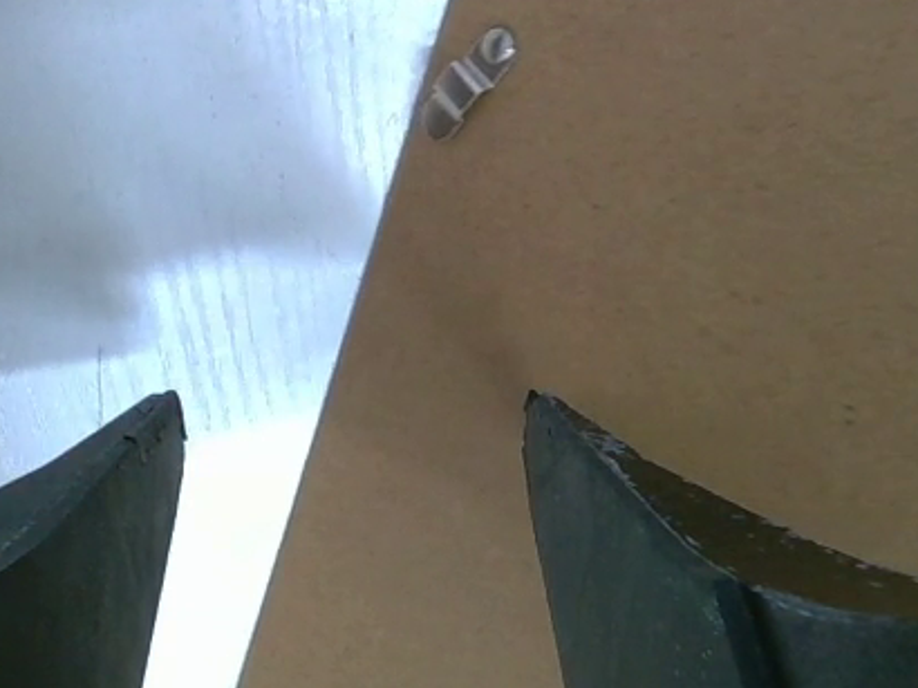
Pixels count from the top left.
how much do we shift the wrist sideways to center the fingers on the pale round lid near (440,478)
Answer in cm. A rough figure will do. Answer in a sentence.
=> I don't see the pale round lid anywhere in the frame.
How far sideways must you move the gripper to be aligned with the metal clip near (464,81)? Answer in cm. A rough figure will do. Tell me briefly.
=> Roughly 2cm right for the metal clip near (464,81).
